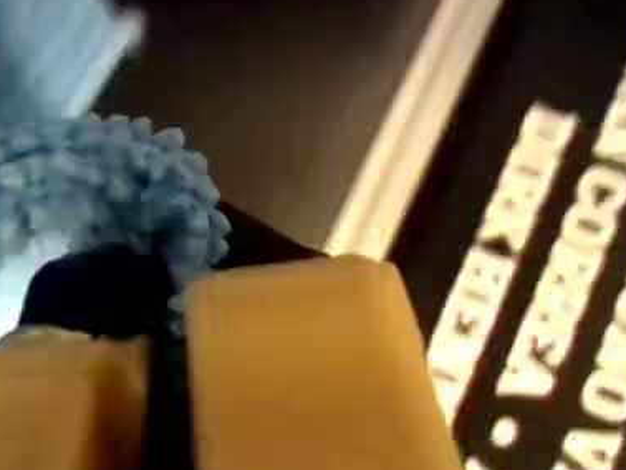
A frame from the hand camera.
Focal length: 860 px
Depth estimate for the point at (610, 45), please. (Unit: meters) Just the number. 0.540
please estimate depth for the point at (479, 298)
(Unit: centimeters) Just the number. 50.4
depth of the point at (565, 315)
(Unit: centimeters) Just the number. 49.4
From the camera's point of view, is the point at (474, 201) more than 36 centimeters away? Yep.
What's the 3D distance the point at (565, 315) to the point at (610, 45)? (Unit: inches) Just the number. 6.8
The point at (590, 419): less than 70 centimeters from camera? Yep.
